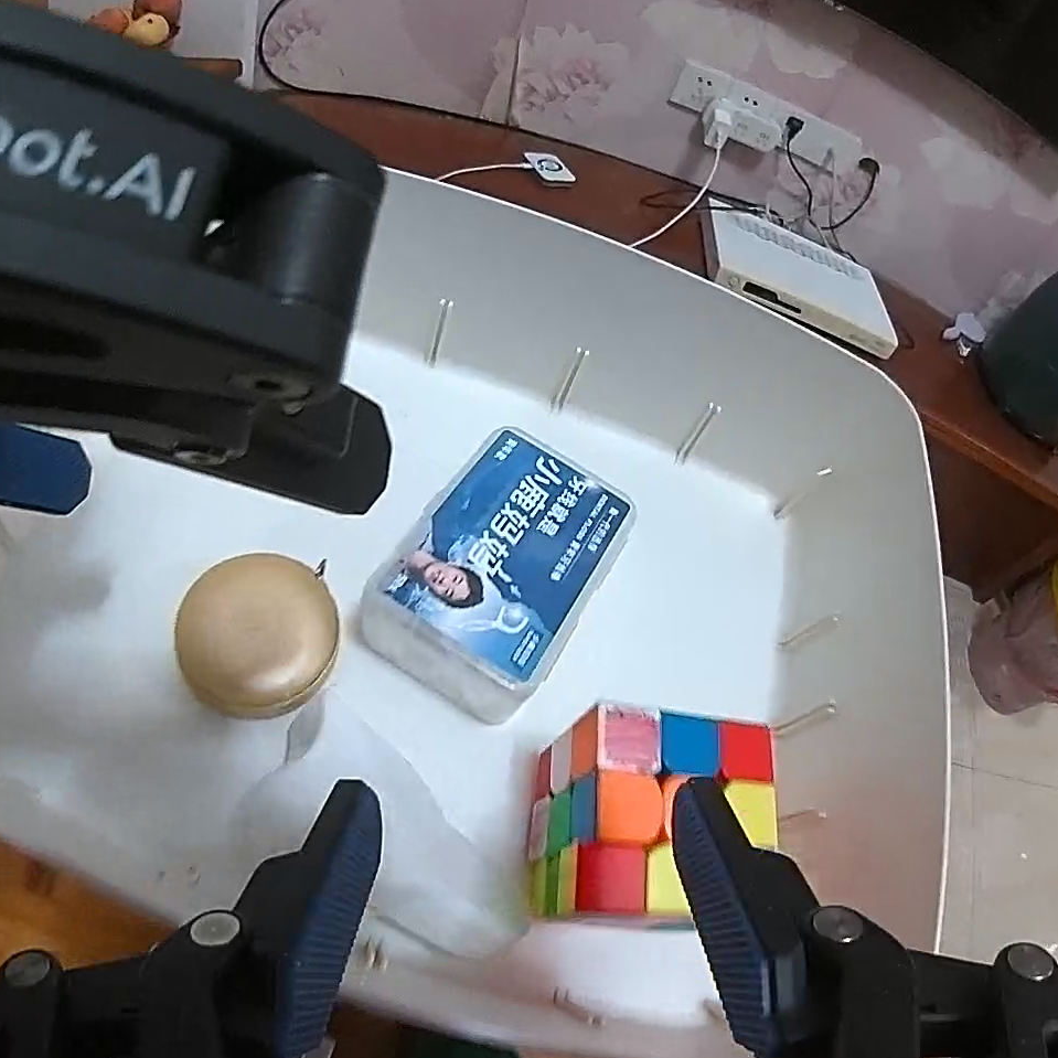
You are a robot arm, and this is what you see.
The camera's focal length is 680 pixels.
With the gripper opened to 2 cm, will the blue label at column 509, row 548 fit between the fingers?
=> No
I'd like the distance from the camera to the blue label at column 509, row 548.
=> From the lens, the blue label at column 509, row 548 is about 20.3 cm away.
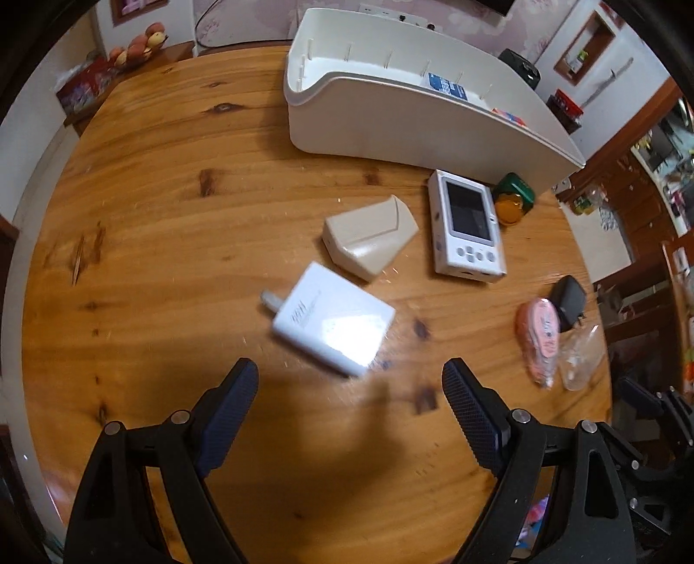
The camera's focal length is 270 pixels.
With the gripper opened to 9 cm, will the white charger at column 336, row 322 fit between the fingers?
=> Yes
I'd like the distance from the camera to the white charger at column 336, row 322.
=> From the lens, the white charger at column 336, row 322 is about 13.6 cm away.
